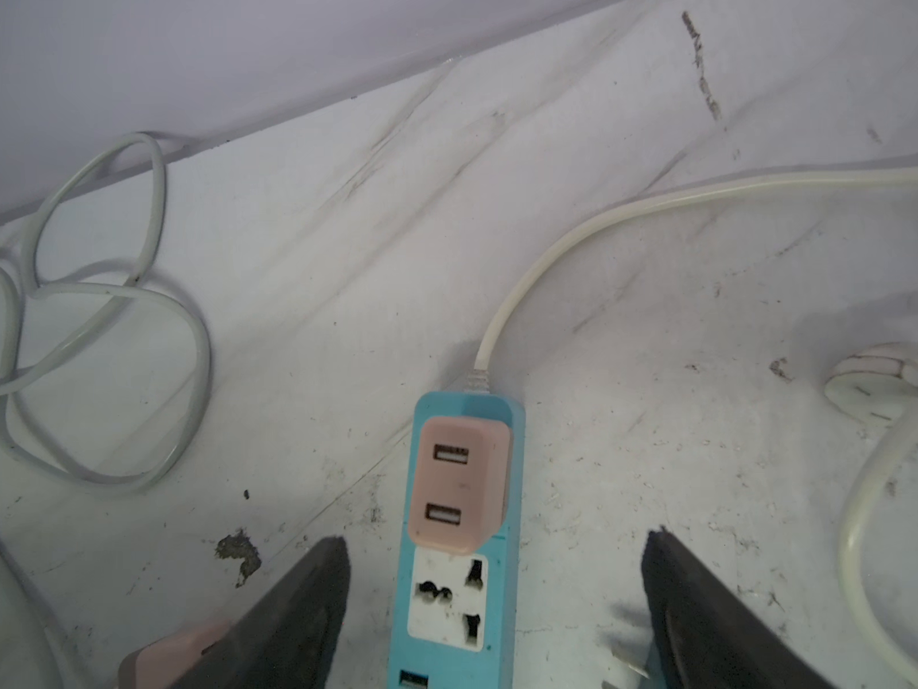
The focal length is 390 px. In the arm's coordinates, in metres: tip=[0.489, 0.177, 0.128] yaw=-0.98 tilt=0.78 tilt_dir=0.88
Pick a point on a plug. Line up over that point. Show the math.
Plug: at (461, 472)
Going straight down, the gripper lands at: (545, 499)
Error right in the picture ≈ -0.017 m
Error up in the picture ≈ 0.016 m
Picture right, in the arm's axes = (cos(yaw), sin(yaw)) = (cos(-0.98), sin(-0.98)) = (0.557, -0.830)
Picture up, in the arm's axes = (-sin(yaw), cos(yaw)) = (0.830, 0.557)
Move = error right × picture right + error up × picture up = -0.017 × (0.557, -0.830) + 0.016 × (0.830, 0.557) = (0.004, 0.023) m
New position = tip + move = (0.489, 0.177) + (0.004, 0.023) = (0.493, 0.200) m
Length of the move = √(0.004² + 0.023²) = 0.023 m
Lined up before the move (within 0.02 m)? 0.023 ≥ 0.02, so no
